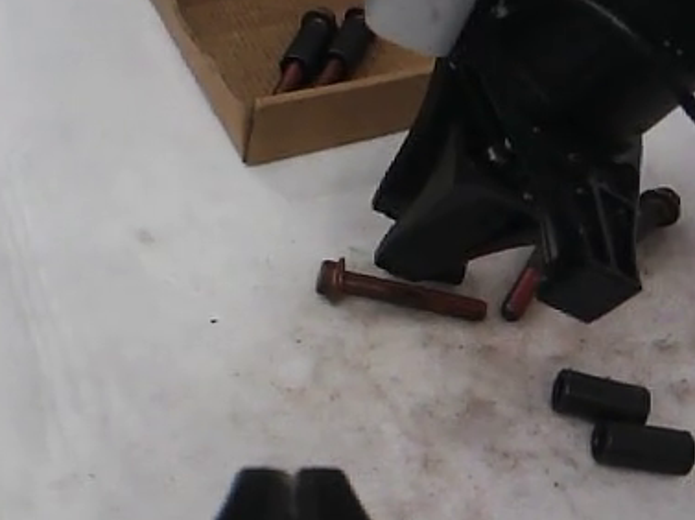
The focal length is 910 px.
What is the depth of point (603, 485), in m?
0.350
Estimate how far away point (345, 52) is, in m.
0.475
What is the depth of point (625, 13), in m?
0.246
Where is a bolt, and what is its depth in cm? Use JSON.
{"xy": [334, 284], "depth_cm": 38.2}
